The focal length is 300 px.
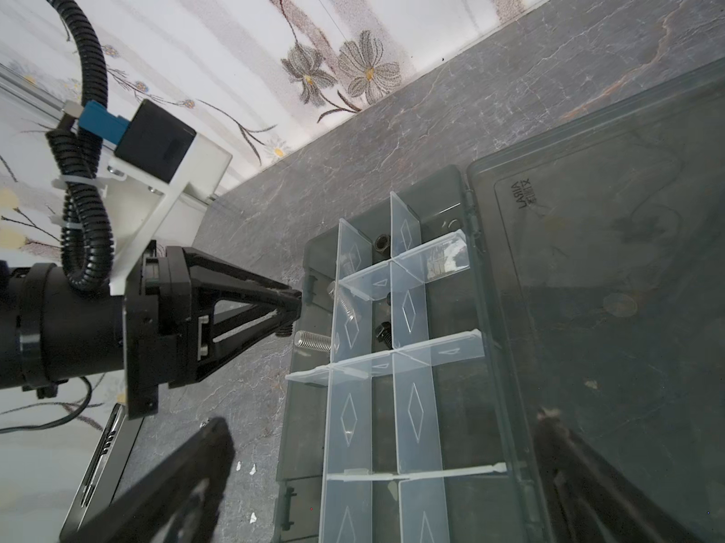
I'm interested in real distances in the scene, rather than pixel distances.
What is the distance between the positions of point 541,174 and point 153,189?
0.271 meters

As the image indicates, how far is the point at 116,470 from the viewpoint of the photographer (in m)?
0.560

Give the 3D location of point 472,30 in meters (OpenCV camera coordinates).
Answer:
(0.151, -0.310, 0.405)

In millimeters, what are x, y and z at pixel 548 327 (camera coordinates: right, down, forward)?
(133, 37, 213)

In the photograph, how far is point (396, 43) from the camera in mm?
443

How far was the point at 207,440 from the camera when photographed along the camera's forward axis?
0.091 m

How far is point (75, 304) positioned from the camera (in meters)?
0.160

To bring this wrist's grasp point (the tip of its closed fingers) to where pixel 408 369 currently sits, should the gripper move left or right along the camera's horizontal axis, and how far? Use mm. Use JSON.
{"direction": "right", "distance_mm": 29}

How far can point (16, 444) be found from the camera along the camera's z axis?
0.585 metres

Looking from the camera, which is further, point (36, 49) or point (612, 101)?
point (36, 49)

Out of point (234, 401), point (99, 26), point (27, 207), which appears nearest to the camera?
point (234, 401)

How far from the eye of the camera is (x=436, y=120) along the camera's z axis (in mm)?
377

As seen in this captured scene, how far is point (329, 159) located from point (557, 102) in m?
0.337

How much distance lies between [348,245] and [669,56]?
0.306m

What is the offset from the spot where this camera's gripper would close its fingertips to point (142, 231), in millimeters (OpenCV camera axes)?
(-116, -67, 63)

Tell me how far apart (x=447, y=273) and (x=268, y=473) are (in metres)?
0.276

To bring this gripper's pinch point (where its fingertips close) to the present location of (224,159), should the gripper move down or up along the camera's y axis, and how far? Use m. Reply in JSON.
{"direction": "up", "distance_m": 0.105}

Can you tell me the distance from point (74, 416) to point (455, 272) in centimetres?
79.0

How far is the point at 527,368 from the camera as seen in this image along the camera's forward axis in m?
0.213

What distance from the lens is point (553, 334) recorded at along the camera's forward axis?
21.0cm

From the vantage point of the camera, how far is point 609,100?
9.65 inches

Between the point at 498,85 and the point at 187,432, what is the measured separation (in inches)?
23.87

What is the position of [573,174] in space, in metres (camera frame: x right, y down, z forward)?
(0.173, -0.074, 0.239)

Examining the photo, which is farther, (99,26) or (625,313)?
(99,26)

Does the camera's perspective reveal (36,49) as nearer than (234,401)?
No

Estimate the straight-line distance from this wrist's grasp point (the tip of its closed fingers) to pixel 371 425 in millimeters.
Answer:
194

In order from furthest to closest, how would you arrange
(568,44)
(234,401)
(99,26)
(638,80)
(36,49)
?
(36,49) > (99,26) > (234,401) > (568,44) > (638,80)
